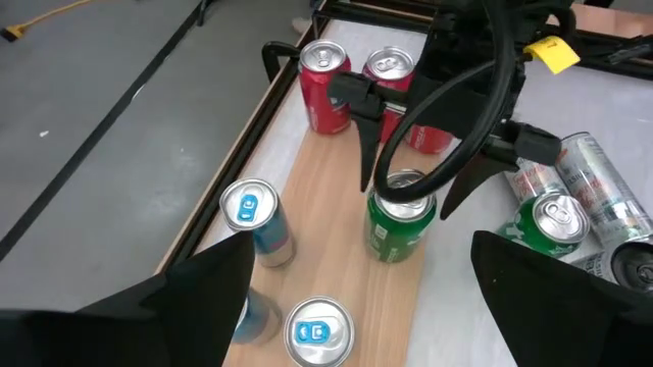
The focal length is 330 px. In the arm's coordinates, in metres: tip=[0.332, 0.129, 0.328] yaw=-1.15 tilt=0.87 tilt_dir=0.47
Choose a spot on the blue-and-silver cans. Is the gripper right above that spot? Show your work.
Blue-and-silver cans: at (252, 216)
Going straight down, the gripper lands at: (355, 316)
Error right in the picture ≈ -0.085 m
Error up in the picture ≈ 0.081 m
Picture right, in the arm's axes = (cos(yaw), sin(yaw)) = (cos(-1.15), sin(-1.15)) = (0.408, -0.913)
Picture up, in the arm's axes = (-sin(yaw), cos(yaw)) = (0.913, 0.408)
Move = error right · picture right + error up · picture up = -0.085 · (0.408, -0.913) + 0.081 · (0.913, 0.408) = (0.039, 0.111) m
New position = tip + move = (0.332, 0.129) + (0.039, 0.111) = (0.371, 0.240) m
Distance to move = √(0.039² + 0.111²) = 0.118 m
Lined up (within 0.02 m)? 0.118 ≥ 0.02, so no
